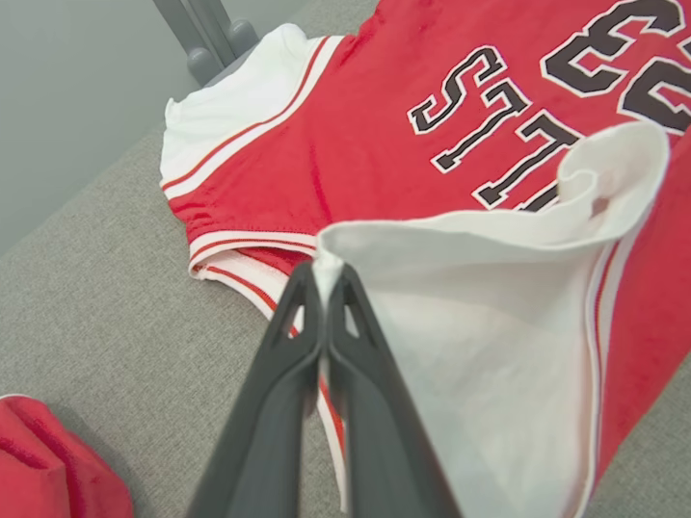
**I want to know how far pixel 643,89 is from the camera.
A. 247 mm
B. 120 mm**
A

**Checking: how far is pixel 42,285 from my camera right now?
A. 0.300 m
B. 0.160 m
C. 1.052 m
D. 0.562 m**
A

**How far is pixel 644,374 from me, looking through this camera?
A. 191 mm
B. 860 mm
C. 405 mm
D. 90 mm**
A

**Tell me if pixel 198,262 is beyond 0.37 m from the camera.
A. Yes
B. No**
B

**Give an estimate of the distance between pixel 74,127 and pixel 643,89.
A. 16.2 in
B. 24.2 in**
B

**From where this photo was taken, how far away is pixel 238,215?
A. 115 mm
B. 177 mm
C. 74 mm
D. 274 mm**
D

